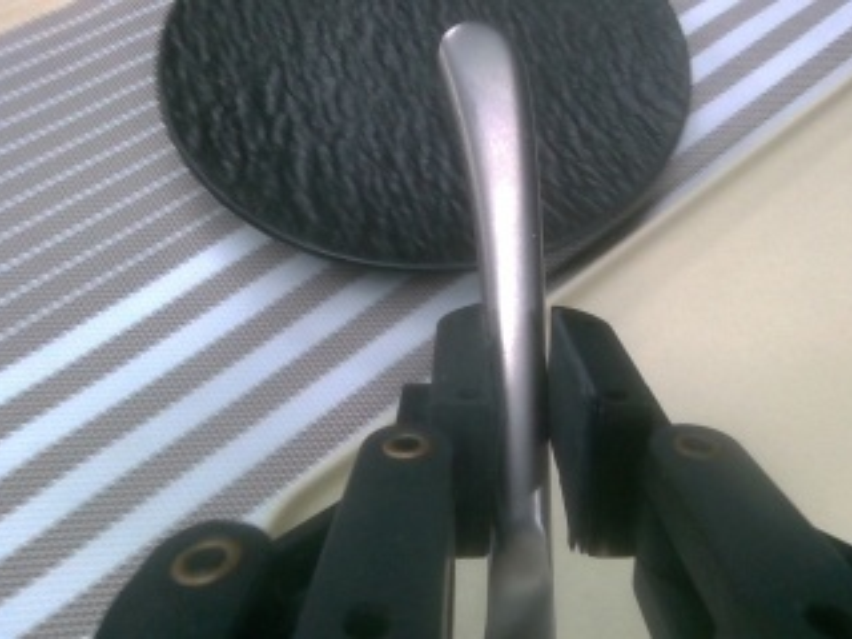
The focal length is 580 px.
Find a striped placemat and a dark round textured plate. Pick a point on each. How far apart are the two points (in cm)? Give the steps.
Striped placemat: pixel (147, 358), depth ≈ 19.2 cm
Dark round textured plate: pixel (304, 105), depth ≈ 22.5 cm
Offset across the image ≈ 10.6 cm
Depth offset = 22.5 − 19.2 = 3.3 cm
Total distance = √(offset across the image² + depth offset²) = √(10.6² + 3.3²) = 11.1 cm
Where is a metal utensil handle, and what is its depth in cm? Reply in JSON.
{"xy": [480, 70], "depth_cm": 10.2}
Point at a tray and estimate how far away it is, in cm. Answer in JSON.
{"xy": [810, 299], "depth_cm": 21.0}
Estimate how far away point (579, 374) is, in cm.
8.0
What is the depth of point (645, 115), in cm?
22.2
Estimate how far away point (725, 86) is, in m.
0.253
